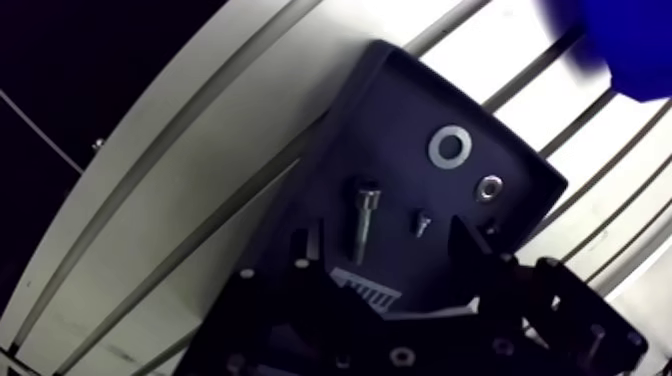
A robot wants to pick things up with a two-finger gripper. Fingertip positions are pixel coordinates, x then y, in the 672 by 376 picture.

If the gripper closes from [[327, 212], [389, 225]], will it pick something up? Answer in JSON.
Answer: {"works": true}

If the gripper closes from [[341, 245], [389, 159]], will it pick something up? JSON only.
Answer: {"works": false, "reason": "slips"}

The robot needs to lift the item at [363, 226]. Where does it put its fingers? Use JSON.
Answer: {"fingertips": [[332, 218], [387, 222]]}

